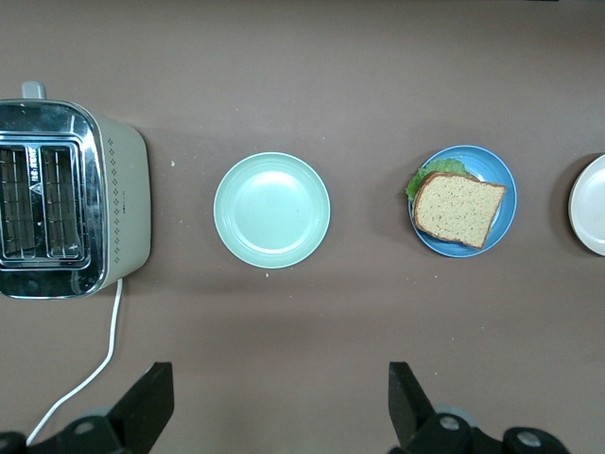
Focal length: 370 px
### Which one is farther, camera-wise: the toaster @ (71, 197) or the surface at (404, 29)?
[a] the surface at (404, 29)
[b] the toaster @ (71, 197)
[a] the surface at (404, 29)

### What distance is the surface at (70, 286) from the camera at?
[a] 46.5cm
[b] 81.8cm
[a] 46.5cm

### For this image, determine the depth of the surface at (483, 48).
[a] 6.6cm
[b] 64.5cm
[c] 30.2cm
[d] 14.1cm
[b] 64.5cm

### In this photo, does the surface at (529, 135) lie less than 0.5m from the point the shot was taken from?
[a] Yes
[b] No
[b] No

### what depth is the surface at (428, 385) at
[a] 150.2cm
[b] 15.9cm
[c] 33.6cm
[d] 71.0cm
[d] 71.0cm

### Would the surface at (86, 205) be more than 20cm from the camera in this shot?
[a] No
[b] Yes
[b] Yes

